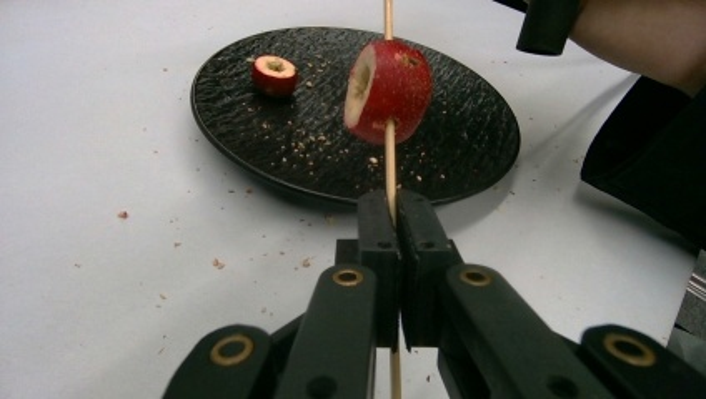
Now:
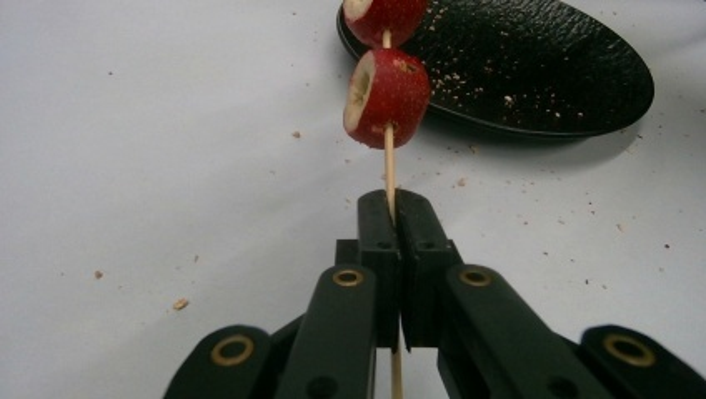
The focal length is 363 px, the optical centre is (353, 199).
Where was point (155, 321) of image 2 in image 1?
out of view
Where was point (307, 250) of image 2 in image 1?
[91, 369]
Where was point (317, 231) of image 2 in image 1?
[112, 342]
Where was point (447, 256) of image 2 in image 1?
on the gripper
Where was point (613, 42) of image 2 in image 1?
[491, 96]
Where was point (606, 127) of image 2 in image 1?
[464, 191]
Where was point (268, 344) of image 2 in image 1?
on the gripper
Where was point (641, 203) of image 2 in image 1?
[504, 271]
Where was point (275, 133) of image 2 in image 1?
[98, 214]
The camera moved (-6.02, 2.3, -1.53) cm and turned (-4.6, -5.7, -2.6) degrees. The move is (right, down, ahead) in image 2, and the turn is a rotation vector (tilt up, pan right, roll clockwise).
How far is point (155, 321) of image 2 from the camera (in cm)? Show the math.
Same point in image 1: out of view, so can't triangulate
Estimated depth ≈ 12.6 cm
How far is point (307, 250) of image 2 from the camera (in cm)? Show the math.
Same point in image 1: (91, 369)
Lens distortion: small
Without the rotation = (91, 369) rotated by (4.6, 5.7, 2.6) degrees = (143, 315)
Parallax in x = 143 - 307 = -164 px
Pixels from centre = 143 - 353 = -210 px
Depth = (focal length · move right - pixels from centre · move ahead) / parallax = (363 · (-6.02) - (-210) · (-1.53)) / (-164) = (-2185.26 - 321.3) / (-164) = -2506.56 / (-164) = 15.3 cm
